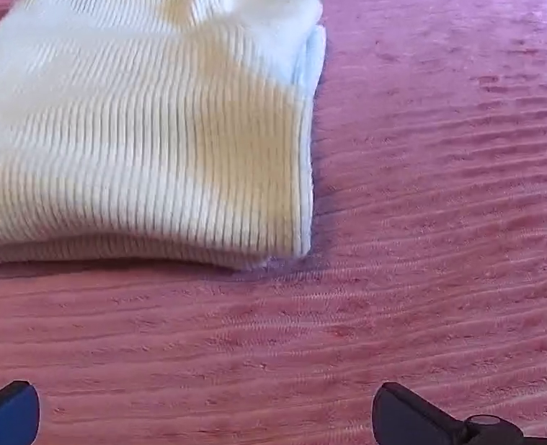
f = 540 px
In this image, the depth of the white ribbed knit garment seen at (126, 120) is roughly 0.223 m.
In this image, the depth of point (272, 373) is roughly 0.190 m.
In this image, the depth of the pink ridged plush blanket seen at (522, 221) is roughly 0.230 m.
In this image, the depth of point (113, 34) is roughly 0.283 m.
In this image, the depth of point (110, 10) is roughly 0.326 m.
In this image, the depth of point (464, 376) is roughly 0.185 m.
